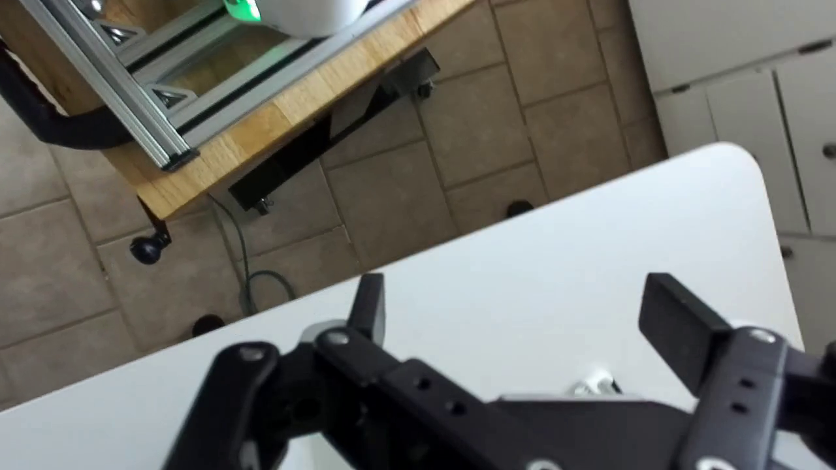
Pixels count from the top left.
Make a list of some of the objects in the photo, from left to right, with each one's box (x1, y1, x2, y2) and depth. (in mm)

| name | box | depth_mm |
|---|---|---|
| small white object | [570, 369, 620, 396] | 721 |
| white cabinet | [630, 0, 836, 91] | 1303 |
| white cabinet | [707, 70, 808, 233] | 1190 |

